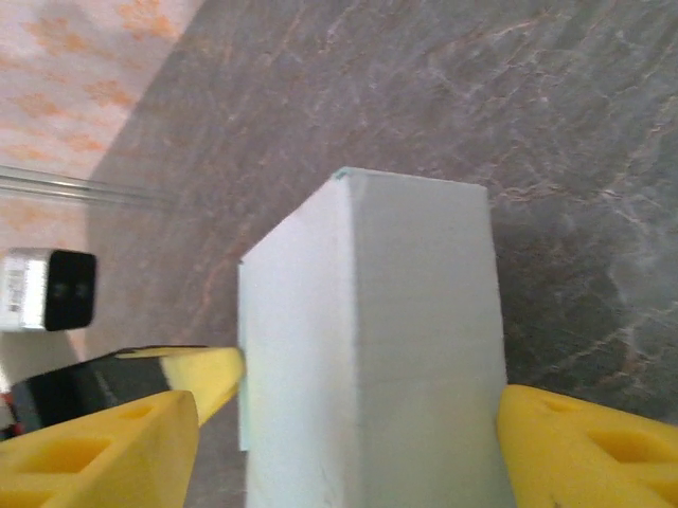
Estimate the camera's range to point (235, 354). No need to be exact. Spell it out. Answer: Eight inches.
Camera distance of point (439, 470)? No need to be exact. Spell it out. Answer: Three inches.
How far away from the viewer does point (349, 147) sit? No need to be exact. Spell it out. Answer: Nine inches.
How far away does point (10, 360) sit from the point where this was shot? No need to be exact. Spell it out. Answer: Eight inches.
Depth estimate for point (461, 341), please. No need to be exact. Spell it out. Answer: Four inches.
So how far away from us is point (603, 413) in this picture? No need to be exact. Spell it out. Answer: Three inches.
